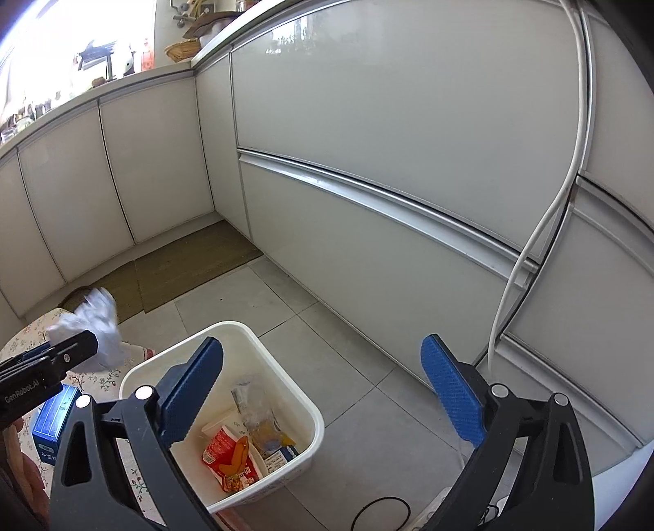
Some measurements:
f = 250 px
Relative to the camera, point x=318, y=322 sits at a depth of 0.675 meters.
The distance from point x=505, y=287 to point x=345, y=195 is 0.272 meters.
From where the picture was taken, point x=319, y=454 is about 0.405 meters away.
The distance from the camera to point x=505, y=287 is 0.238 meters.
